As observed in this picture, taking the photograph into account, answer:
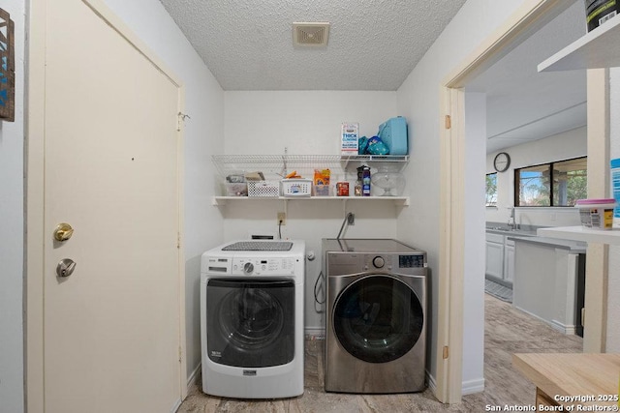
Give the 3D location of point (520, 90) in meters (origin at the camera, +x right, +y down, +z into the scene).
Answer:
(1.92, -1.06, 2.13)

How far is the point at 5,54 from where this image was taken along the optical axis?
63 centimetres

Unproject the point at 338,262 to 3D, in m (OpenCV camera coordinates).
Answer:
(0.19, 0.37, 1.54)

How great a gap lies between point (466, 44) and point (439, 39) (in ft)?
1.10

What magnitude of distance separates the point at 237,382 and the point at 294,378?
37cm

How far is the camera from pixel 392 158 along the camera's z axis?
6.66ft

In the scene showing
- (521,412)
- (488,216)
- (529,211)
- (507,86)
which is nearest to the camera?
(521,412)

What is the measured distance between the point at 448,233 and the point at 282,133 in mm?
1651

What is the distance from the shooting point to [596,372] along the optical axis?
572mm

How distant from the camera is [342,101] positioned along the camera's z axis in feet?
7.54

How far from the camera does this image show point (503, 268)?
11.9 feet

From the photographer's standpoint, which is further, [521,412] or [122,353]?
[521,412]

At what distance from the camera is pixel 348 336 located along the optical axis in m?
1.55

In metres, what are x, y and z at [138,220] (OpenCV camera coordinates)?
(-0.84, 0.07, 1.14)

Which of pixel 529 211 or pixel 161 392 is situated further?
pixel 529 211

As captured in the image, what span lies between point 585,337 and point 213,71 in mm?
2648

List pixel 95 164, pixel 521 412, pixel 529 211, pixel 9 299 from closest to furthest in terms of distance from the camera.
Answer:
pixel 9 299
pixel 95 164
pixel 521 412
pixel 529 211

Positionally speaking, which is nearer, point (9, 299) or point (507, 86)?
point (9, 299)

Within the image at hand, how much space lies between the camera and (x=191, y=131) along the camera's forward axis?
1.64 metres

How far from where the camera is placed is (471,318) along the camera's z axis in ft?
5.30

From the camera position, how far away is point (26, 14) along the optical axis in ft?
2.29

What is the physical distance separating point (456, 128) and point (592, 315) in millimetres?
1105

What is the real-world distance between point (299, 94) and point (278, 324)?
6.64 feet
